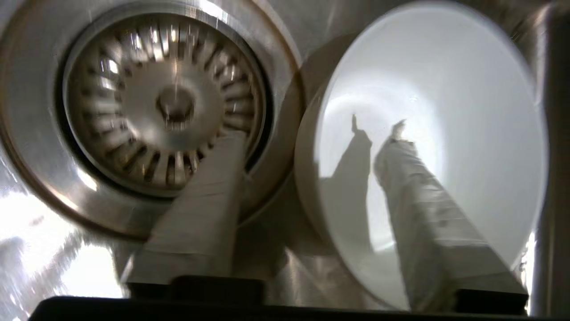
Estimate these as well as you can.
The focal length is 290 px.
1. What's the as-the-crow-flies distance from pixel [366, 66] to pixel [244, 28] (cm)? Round it. Number only.
7
2. Now find how far pixel [291, 72] is from pixel [370, 61]. I need it in cm. Round it. Number only.
4
3. How far is pixel [346, 127] from me, looking through this camera (cm)? Round it. Number only.
17
4. How far into the scene is pixel [291, 72], counting from the camera (cm)? Round it. Number only.
16
5. I'm checking: pixel [276, 32] further than 21 centimetres from the camera? Yes or no?
no
